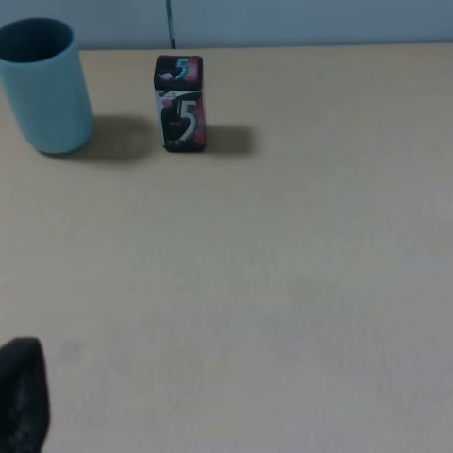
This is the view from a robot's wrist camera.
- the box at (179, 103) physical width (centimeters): 4
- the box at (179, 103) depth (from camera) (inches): 20
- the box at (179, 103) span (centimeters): 9
